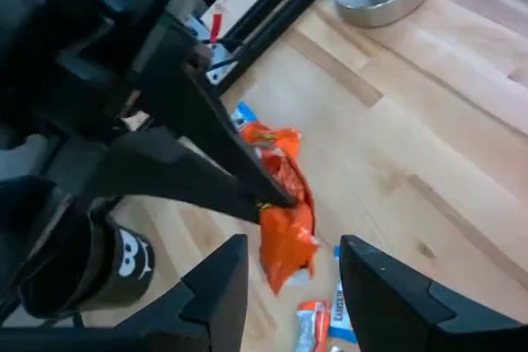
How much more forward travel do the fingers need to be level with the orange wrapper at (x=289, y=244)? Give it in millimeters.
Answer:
Roughly 17 millimeters
